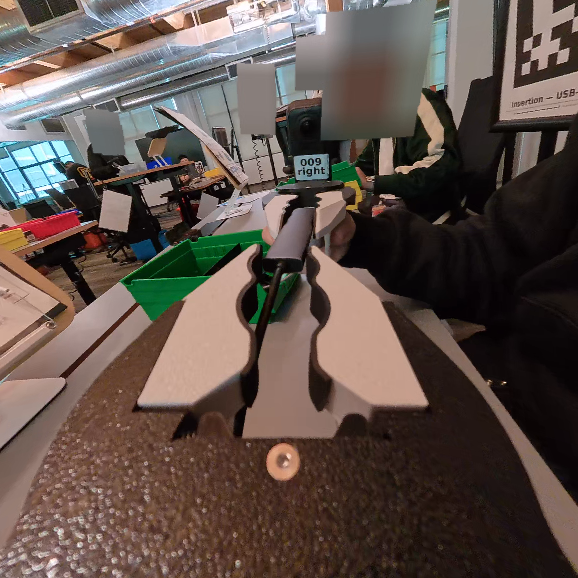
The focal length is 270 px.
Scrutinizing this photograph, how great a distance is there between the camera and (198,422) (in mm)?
65

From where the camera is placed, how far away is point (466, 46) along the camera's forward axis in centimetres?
292.9

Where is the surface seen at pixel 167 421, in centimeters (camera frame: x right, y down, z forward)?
(-2.7, 2.9, 6.1)

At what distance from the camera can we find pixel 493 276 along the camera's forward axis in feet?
1.223

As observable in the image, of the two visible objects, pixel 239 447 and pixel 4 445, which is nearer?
pixel 239 447

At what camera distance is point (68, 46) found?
3.774 metres

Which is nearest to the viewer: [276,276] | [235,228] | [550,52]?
[276,276]

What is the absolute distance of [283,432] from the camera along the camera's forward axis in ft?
0.924

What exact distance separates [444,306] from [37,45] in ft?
16.207

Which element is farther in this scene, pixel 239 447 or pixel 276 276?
pixel 276 276

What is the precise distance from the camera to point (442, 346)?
1.097ft

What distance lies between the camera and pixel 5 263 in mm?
392

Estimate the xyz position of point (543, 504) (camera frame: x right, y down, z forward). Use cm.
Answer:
(17.4, 14.7, 19.5)

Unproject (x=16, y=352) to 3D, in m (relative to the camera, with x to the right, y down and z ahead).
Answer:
(-0.334, 0.076, 0.331)

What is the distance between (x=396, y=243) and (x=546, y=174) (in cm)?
19.0

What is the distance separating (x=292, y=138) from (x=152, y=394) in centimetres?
29.3

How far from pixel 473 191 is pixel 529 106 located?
0.664 m

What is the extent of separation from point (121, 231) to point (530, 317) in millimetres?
3756

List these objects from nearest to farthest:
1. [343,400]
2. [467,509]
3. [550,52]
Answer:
[467,509] → [343,400] → [550,52]

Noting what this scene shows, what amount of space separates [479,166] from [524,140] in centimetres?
153.2

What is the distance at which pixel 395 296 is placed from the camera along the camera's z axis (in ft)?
1.453

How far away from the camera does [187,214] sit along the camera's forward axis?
4254mm

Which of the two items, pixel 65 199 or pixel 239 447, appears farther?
pixel 65 199
